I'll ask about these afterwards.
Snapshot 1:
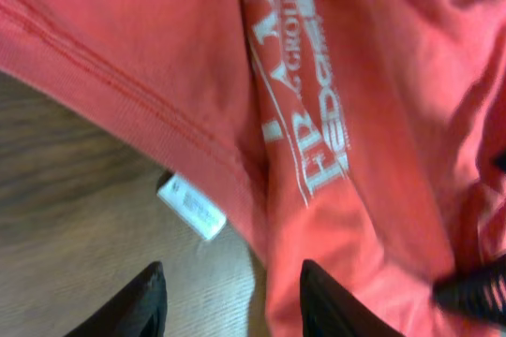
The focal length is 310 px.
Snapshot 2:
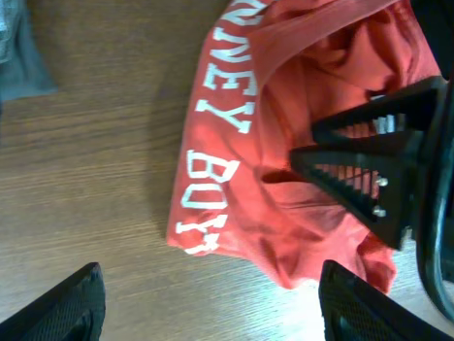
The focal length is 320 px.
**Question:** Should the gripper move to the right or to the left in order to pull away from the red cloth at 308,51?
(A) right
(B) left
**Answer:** B

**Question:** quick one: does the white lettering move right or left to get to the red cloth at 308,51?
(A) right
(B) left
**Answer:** A

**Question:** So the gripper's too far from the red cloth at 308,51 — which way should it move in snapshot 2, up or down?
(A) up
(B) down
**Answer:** A

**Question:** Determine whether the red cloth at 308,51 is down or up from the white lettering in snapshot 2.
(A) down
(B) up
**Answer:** B

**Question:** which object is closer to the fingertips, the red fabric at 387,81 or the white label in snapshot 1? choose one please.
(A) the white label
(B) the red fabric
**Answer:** A

